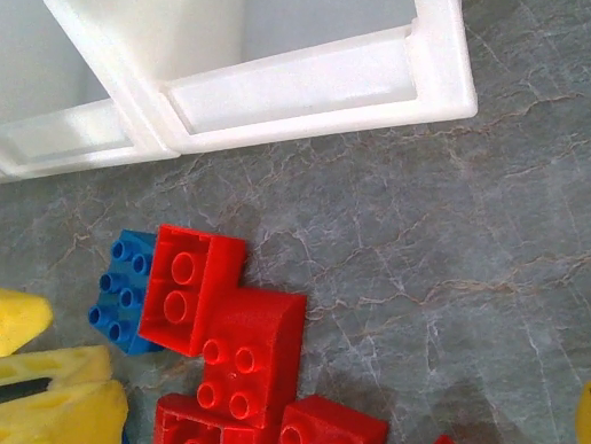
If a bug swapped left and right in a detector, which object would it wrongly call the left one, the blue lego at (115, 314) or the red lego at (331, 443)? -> the red lego
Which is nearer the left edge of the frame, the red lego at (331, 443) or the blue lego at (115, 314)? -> the blue lego
